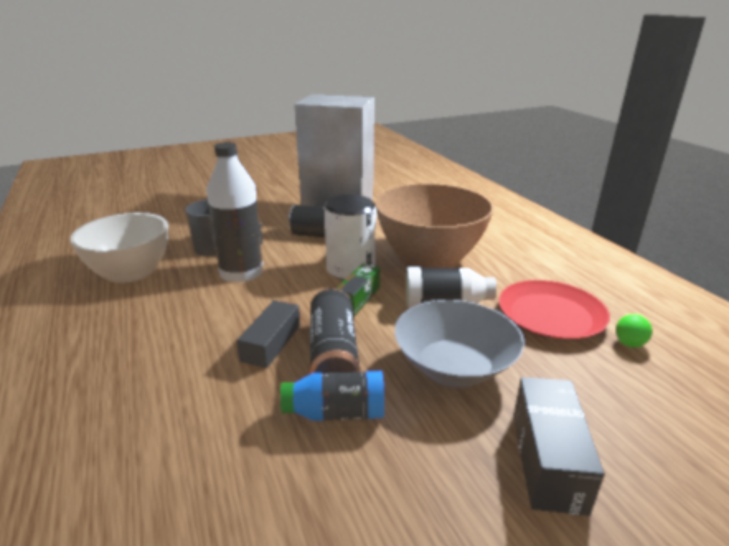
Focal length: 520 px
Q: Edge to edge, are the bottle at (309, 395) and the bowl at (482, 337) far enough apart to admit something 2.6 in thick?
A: No
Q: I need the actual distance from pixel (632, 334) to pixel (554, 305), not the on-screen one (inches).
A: Roughly 4.4 in
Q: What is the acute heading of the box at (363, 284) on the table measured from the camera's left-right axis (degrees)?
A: Roughly 64°
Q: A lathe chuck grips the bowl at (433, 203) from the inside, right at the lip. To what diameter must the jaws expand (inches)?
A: Roughly 6.7 in
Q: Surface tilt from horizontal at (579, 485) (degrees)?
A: Roughly 90°
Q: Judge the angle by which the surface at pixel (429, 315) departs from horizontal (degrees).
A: Roughly 56°
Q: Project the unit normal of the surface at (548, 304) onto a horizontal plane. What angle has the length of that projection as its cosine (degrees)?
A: Roughly 90°
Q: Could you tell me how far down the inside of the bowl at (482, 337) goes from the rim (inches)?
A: Roughly 1.5 in
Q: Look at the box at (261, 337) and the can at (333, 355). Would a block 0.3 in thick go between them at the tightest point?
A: Yes
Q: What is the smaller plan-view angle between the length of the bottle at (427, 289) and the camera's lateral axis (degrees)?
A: Roughly 0°
